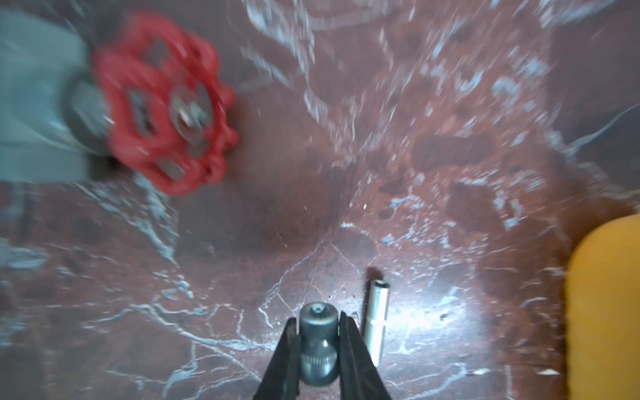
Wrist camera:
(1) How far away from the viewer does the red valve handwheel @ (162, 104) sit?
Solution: 3.0 in
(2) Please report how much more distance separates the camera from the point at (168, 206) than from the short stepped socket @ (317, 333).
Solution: 1.6 in
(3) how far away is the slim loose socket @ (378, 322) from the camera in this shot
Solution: 5.3 in
